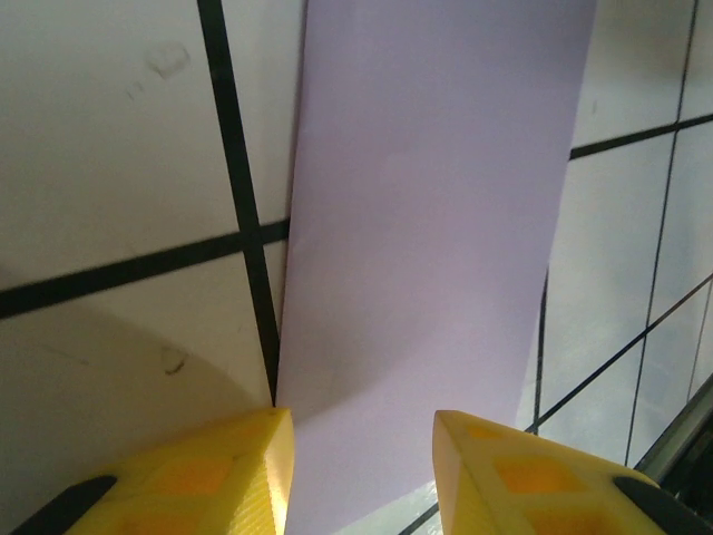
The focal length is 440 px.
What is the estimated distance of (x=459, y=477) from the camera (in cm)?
7.2

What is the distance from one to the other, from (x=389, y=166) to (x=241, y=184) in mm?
35

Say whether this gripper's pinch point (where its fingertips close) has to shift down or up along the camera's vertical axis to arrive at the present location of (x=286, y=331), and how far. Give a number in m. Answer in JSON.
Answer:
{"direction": "up", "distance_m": 0.022}

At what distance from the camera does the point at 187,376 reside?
0.260 ft

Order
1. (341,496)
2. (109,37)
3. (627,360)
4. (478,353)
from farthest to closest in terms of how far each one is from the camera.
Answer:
(627,360), (478,353), (341,496), (109,37)

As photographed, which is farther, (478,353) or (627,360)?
(627,360)

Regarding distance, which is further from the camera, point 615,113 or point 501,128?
point 615,113

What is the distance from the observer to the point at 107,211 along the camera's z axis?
0.215ft

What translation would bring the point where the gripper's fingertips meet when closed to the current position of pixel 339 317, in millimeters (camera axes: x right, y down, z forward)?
(-5, -24, 4)

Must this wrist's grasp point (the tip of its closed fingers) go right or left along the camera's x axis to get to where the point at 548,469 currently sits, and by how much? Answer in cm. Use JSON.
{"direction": "right", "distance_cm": 3.0}

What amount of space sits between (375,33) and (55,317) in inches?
2.99

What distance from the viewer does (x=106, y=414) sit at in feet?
0.236

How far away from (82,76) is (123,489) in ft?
0.189

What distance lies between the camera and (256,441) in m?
0.075

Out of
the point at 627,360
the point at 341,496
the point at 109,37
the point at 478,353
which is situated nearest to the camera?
the point at 109,37

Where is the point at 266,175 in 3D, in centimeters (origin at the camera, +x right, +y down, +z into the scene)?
(-1.6, -1.7, 8.0)

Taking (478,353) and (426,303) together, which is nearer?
(426,303)

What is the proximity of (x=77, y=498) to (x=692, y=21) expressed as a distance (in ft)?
0.802

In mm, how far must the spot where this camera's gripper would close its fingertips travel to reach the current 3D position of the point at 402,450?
35

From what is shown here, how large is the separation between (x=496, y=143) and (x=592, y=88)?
51 millimetres

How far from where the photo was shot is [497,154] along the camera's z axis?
118 mm

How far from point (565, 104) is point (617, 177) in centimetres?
5.0

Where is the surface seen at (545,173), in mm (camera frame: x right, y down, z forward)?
(59, -30, 135)

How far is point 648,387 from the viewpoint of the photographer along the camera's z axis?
0.249 meters

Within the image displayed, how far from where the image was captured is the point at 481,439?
0.076 m

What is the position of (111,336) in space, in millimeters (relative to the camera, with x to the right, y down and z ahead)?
(-39, 11, 70)

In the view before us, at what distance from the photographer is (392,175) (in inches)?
3.85
